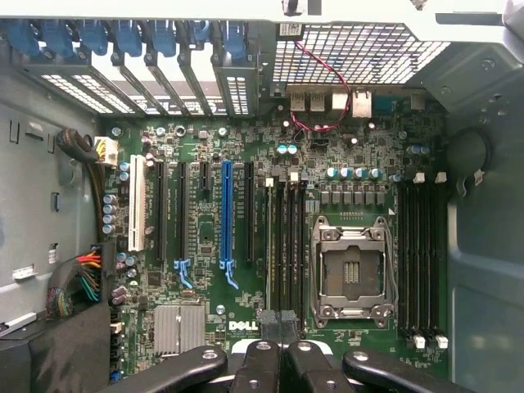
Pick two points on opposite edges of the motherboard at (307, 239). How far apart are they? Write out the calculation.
Real span ≈ 30.6 cm
Endpoints: (116, 242), (445, 238)
Span in pixels = √((445 - 116)² + (242 - 238)²) = 329 px
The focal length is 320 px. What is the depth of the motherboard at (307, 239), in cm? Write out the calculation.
Depth = focal length · real span / span in pixels = 320 · 30.6 / 329 = 29.8 cm
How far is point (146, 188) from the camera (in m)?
0.300
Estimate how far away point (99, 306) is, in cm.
25.6
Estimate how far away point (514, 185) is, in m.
0.227
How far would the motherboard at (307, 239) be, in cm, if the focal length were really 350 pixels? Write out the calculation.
Depth = focal length · real span / span in pixels = 350 · 30.6 / 329 = 32.6 cm
